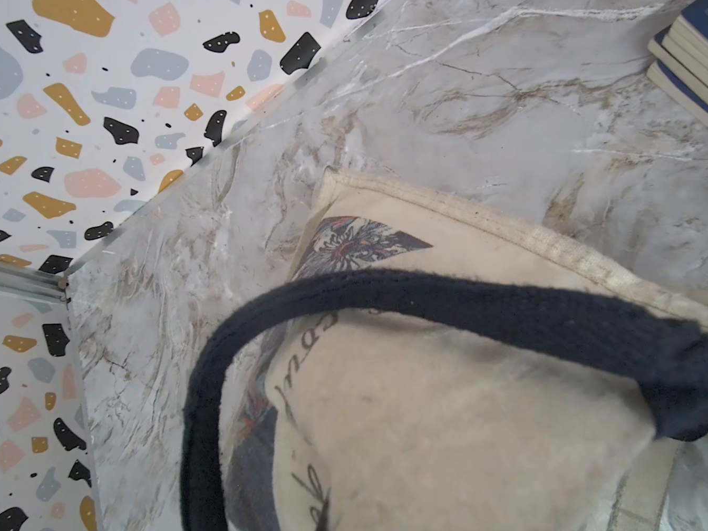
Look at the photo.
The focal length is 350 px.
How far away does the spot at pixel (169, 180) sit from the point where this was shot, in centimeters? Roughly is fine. About 56 centimeters.
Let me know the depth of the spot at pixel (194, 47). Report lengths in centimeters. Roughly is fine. About 45 centimeters.
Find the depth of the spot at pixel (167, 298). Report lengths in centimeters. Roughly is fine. About 47 centimeters.
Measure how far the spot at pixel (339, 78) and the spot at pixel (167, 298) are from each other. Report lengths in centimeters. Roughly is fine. About 35 centimeters.
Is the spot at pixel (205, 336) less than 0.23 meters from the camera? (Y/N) N.
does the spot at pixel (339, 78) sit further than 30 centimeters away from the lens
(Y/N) Y.
